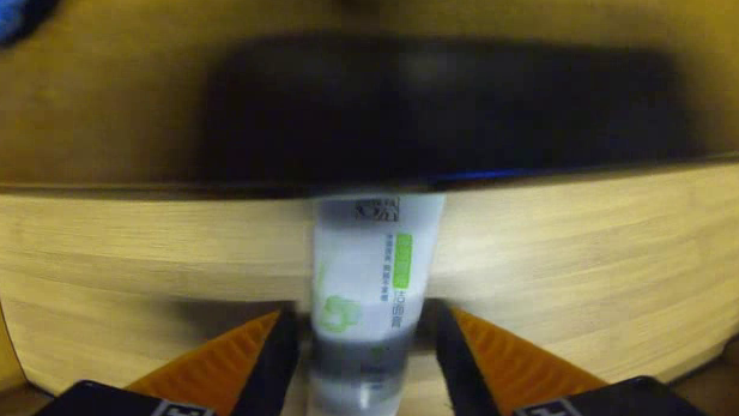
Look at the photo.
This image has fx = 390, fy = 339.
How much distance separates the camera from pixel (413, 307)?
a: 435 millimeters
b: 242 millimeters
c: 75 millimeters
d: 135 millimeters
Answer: d
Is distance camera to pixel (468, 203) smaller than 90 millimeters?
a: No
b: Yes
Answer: a
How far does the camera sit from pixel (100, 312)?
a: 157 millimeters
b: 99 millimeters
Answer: a
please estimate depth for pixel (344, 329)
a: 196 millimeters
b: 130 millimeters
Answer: b
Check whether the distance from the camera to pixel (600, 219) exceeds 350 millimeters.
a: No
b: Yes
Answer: a
